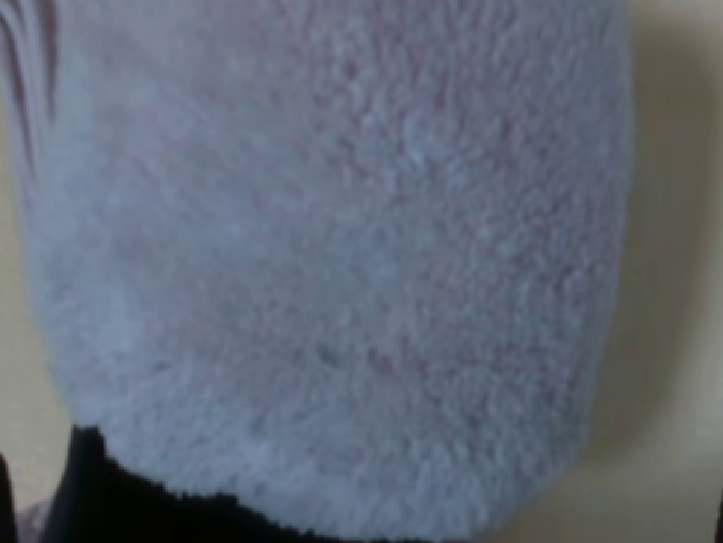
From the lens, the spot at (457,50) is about 3.9 in away.
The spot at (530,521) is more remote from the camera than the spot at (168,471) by 3.0 in.
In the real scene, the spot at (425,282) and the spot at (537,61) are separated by 1.1 in, point to point.
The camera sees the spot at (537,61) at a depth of 4.1 in.
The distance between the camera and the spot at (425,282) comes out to 4.1 in.
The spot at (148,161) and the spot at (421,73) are 1.3 in apart.
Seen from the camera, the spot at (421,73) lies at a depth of 3.9 in.
